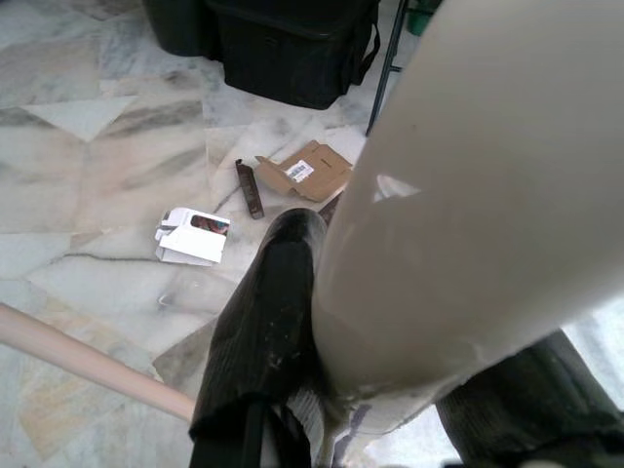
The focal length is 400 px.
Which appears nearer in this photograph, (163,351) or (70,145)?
(163,351)

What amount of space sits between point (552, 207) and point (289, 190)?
34.74 inches

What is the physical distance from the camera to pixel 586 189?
0.195 feet

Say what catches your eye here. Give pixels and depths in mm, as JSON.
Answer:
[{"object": "dustpan handle", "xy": [468, 195], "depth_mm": 66}]

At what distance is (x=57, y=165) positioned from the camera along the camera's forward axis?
97.9 centimetres

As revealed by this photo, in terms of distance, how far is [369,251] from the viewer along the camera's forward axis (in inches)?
3.12

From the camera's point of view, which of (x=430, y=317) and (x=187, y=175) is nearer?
(x=430, y=317)

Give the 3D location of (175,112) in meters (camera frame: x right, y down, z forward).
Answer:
(-0.375, -0.328, 1.098)

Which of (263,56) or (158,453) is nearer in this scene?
(158,453)

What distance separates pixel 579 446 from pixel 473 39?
0.268 ft

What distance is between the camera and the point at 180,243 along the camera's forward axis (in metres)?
0.819

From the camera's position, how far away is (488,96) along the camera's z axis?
6.3 centimetres

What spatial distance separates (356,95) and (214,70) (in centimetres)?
43.9

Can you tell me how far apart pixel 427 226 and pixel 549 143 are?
2.3 centimetres

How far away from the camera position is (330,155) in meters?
1.014

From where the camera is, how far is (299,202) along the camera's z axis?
0.945 m

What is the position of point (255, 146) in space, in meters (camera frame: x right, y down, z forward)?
(-0.143, -0.220, 1.039)

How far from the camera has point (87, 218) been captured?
90.5cm
